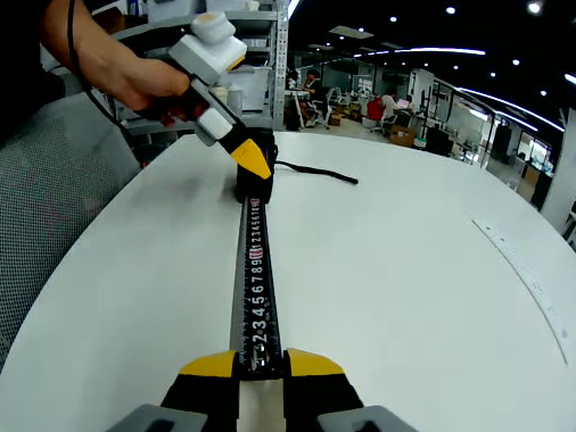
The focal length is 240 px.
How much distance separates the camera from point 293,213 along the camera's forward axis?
27.8 cm

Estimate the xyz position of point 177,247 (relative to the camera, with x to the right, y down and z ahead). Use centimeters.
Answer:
(-10.4, 2.8, 20.9)

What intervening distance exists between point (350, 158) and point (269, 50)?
1.886m

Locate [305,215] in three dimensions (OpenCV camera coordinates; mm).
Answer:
(20, -1, 277)

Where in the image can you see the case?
(252,180)

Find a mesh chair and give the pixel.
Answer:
(0, 231)

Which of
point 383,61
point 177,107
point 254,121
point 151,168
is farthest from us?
point 383,61

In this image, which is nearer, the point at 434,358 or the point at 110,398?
the point at 110,398

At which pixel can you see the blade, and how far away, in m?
(255, 276), 0.170 m

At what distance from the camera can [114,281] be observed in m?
0.161

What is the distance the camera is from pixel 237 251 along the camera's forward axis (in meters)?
0.212

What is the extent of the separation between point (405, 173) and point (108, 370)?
21.59 inches

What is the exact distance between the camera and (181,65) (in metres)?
0.196

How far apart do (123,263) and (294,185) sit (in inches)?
9.51

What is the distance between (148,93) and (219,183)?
0.544 ft

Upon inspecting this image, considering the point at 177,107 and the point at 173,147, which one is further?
the point at 173,147

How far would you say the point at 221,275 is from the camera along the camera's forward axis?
18.5 centimetres

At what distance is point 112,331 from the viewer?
0.122 metres

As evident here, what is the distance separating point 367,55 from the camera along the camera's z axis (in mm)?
5178

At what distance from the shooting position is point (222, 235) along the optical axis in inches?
9.08
